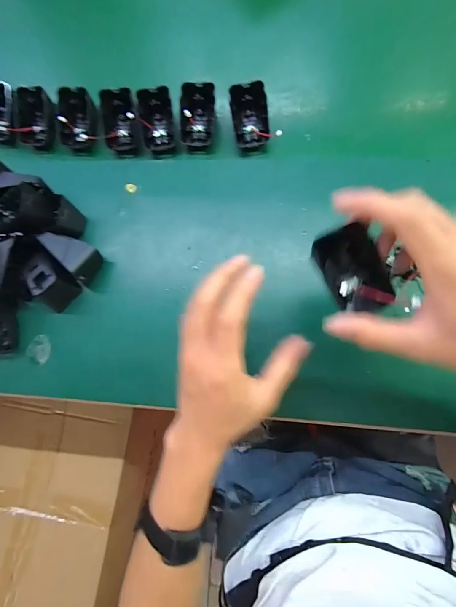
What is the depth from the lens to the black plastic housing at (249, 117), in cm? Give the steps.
Edges: (243, 83), (255, 151)
True size across the view ≈ 8.3 cm
Apparent size = sqrt((255 - 243)^2 + (151 - 83)^2) = 69 px
Focal length ≈ 310 px
Distance = focal length * true size / apparent size = 310 * 8.3 / 69 = 37.3 cm
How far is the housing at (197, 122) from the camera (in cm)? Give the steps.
Edges: (197, 82), (197, 152)
True size across the view ≈ 8.6 cm
Apparent size = 152 - 82 = 70 px
Distance = focal length * true size / apparent size = 310 * 8.6 / 70 = 38.1 cm
